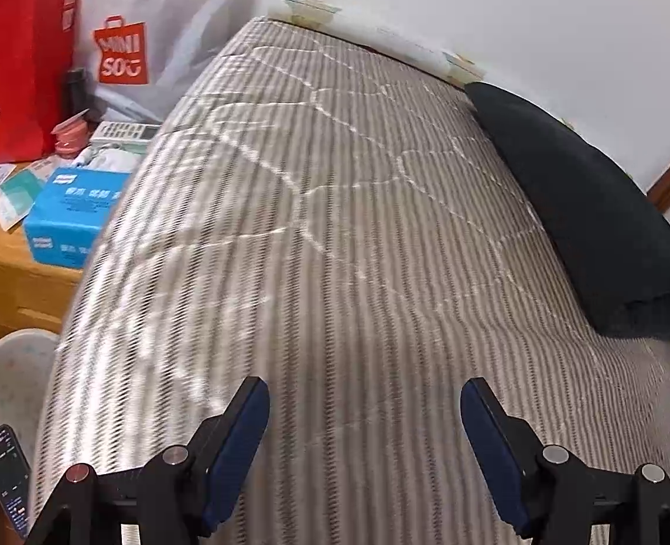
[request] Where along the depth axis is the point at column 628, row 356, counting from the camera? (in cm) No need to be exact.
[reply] About 25 centimeters.
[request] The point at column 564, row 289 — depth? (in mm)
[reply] Looks like 271 millimeters.
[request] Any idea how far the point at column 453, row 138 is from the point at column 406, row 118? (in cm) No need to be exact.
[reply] Just about 6 centimeters.
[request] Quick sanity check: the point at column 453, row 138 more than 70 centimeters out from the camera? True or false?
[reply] False
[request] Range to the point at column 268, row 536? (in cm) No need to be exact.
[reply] Looks like 11 centimeters.
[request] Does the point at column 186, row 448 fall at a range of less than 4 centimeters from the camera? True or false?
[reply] False
